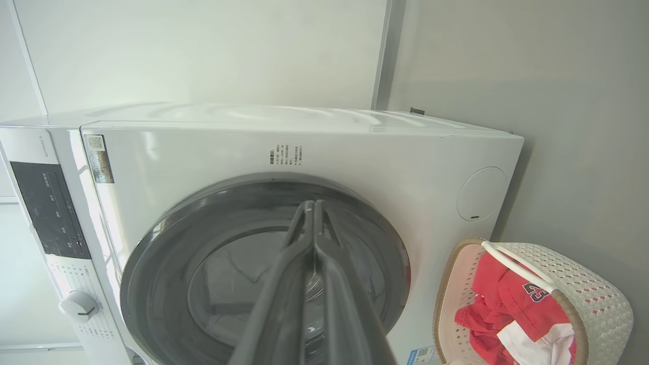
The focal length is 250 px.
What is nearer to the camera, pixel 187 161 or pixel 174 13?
pixel 187 161

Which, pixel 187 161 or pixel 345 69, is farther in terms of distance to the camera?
pixel 345 69

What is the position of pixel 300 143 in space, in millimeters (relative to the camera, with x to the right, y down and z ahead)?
(-35, -90, 370)

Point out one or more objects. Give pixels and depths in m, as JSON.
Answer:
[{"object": "basket", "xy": [599, 289], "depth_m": 0.312}]

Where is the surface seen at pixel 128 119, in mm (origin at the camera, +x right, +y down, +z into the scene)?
(-279, -120, 348)

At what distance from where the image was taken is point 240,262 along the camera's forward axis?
0.447 metres

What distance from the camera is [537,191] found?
17.47 inches

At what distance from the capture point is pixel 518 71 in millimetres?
471

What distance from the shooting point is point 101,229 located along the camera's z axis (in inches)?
14.80

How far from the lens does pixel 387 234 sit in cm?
42.8

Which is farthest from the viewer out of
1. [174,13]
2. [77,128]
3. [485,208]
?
[174,13]

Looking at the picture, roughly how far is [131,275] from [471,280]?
0.574m

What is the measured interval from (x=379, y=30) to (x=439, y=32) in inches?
9.03

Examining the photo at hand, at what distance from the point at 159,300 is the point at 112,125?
0.892ft

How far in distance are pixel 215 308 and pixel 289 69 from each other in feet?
2.520

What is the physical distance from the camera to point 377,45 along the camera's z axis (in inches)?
34.13

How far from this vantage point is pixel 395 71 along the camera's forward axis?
94.7 centimetres

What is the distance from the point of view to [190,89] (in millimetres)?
830
